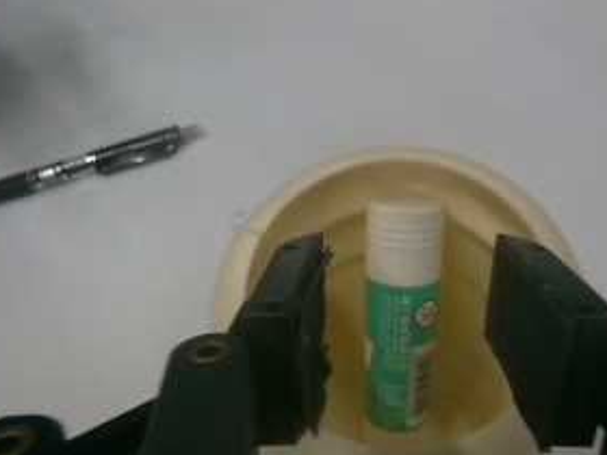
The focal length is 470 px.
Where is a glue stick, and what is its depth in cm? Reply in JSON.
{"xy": [404, 219], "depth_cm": 14.4}
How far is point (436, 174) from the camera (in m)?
0.140
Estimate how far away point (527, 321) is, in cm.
8.2
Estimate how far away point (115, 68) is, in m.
0.305
